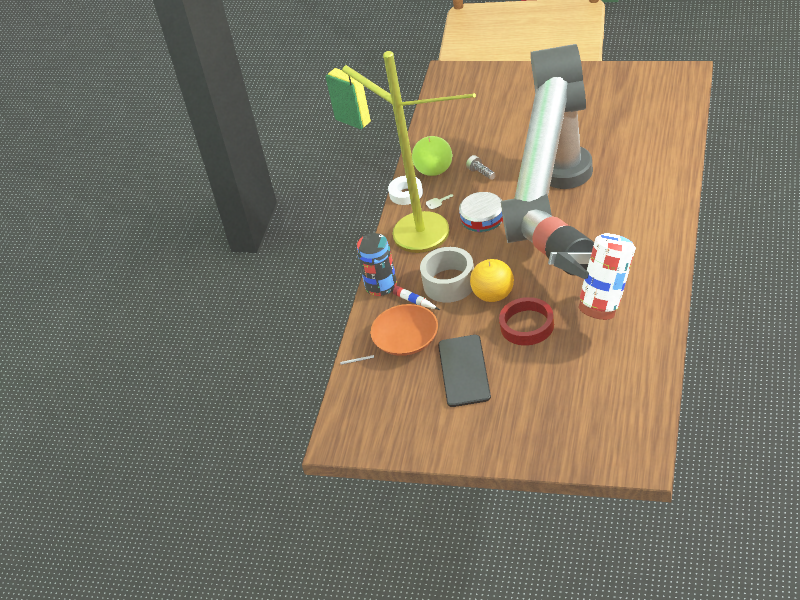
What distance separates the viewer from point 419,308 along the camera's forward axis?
2597mm

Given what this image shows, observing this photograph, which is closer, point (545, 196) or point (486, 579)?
point (545, 196)

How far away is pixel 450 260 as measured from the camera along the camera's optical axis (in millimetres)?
2680

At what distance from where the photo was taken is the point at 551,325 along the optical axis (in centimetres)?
253.3

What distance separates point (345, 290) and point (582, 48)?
91.8 cm

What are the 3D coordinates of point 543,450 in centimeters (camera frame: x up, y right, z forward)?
(-24.5, 23.4, 236.0)

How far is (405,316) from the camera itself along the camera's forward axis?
2608 millimetres

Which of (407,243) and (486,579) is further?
(486,579)

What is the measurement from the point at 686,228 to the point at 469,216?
404mm

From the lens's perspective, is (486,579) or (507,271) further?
(486,579)

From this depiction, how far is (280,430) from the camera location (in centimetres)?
367.3

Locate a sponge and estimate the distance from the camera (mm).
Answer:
[347,99], 2650 mm

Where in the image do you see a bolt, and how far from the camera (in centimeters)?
(477, 166), 286.6 centimeters

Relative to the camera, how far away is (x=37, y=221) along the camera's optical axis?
442.3cm

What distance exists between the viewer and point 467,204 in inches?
108.92

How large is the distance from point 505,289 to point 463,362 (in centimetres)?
16.3

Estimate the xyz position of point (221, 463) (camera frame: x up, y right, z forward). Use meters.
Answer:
(-0.409, -0.447, 3.624)

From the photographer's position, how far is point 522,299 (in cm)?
257.9

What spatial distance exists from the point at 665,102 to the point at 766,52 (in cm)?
168.3
